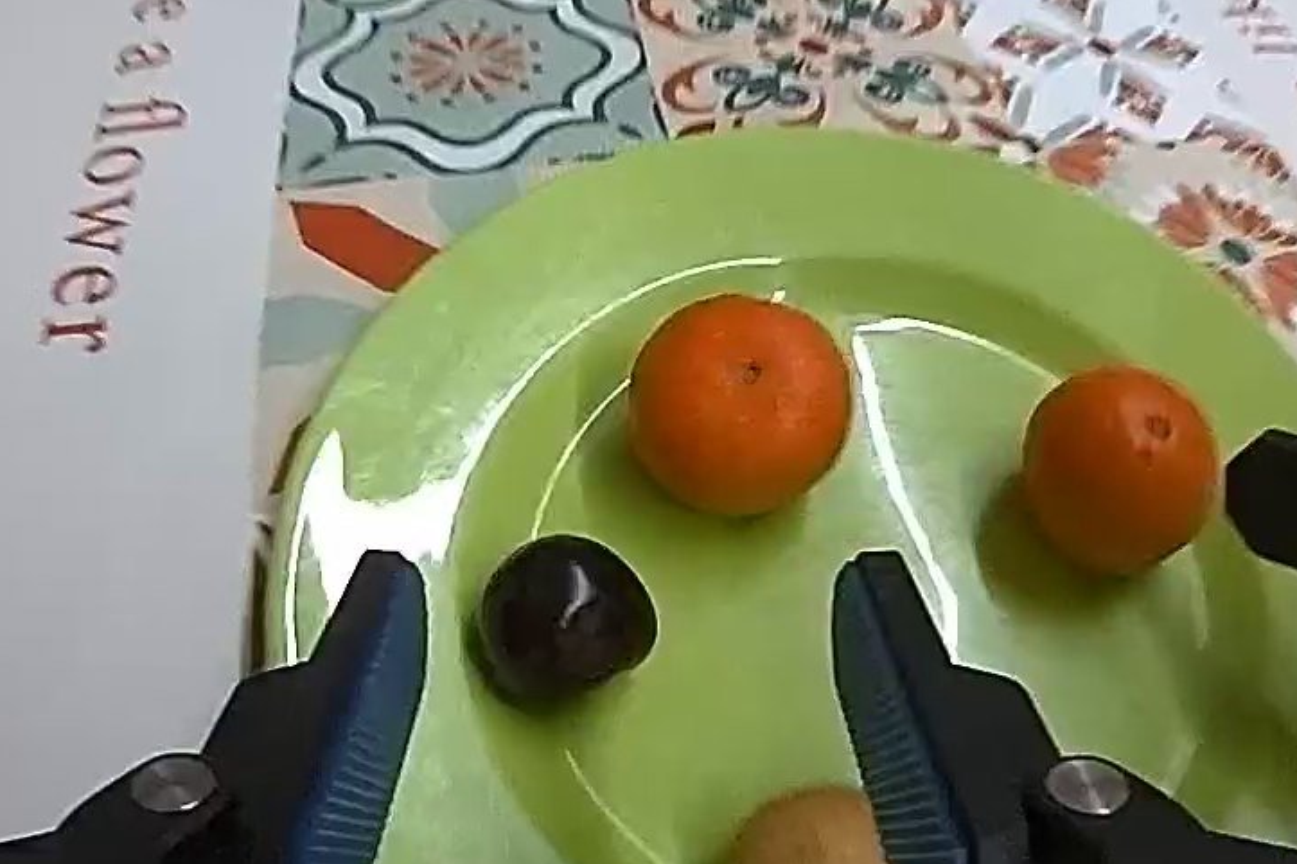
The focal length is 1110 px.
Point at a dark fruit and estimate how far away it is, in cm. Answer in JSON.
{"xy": [566, 613], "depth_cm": 16.9}
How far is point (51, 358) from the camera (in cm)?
22.8
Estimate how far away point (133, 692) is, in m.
0.181
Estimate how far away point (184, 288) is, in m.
0.244
